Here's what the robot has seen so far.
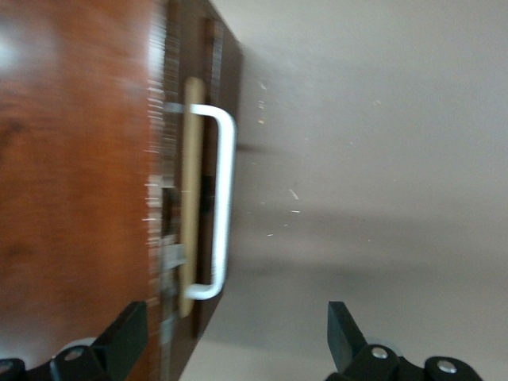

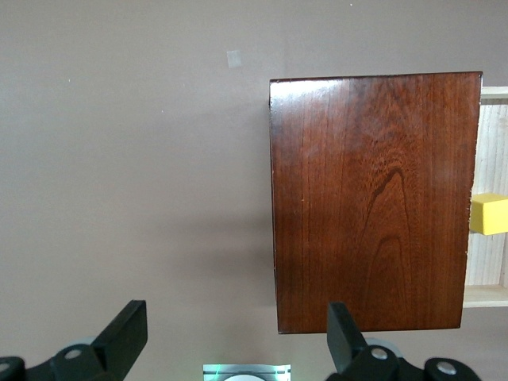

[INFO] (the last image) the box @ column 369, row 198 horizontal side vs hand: right
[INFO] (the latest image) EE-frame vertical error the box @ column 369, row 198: up: 1.4 inches
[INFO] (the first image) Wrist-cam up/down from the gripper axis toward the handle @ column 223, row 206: up
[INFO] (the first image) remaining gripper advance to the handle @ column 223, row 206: 3.4 inches
